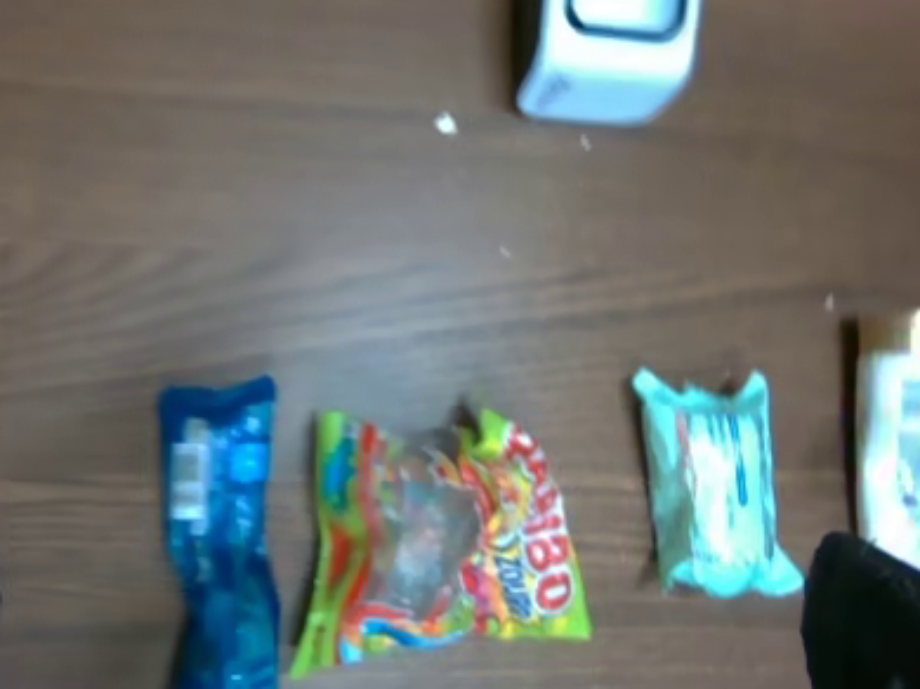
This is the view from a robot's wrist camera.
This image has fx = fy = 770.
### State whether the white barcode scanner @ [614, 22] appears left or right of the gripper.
Right

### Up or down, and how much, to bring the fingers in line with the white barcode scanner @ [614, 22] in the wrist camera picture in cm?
Up: 2.7 centimeters

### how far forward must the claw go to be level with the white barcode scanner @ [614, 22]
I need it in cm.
36.9 centimeters

